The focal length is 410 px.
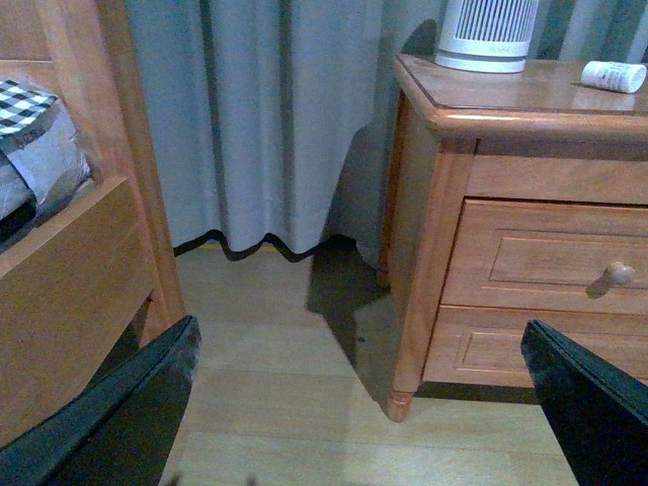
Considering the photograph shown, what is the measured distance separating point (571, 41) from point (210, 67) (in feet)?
2.139

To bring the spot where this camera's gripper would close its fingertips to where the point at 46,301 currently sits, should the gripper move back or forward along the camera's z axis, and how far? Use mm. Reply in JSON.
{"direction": "forward", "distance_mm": 223}

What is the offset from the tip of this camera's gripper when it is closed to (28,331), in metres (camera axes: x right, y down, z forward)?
(-0.234, 0.042, 0.204)

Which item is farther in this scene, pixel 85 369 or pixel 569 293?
pixel 569 293

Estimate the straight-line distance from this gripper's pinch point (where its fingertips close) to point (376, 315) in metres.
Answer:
0.747

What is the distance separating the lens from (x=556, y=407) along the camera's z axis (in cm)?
8.7

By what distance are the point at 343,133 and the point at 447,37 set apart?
0.987ft

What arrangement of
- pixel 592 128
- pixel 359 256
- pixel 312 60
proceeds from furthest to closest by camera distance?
pixel 359 256, pixel 312 60, pixel 592 128

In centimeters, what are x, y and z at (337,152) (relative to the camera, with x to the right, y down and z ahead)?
(3.0, -20.6, 86.3)

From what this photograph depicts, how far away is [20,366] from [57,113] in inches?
9.08

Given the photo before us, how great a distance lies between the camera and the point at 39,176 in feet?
1.115

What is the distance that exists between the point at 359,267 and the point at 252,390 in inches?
16.18

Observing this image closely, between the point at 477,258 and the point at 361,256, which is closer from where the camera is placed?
the point at 477,258

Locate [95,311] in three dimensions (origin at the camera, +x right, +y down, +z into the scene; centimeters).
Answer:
(-22.7, 6.2, 39.9)

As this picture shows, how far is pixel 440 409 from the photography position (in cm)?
64.1

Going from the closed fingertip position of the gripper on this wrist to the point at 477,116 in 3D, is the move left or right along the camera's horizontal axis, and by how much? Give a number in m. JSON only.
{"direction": "right", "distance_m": 0.130}

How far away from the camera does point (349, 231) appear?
97.8 centimetres

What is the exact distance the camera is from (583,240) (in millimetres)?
432

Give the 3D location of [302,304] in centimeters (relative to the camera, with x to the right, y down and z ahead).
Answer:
(-4.5, 11.8, 86.0)

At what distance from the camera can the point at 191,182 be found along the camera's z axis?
2.941 ft

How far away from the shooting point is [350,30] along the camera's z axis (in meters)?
0.733

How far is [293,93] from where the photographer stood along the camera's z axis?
0.760 m

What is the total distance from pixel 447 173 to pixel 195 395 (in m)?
0.525

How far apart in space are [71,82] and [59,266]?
19.1 cm

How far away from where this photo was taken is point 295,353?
74.3 cm

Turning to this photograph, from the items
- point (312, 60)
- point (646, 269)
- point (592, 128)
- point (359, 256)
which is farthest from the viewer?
point (359, 256)
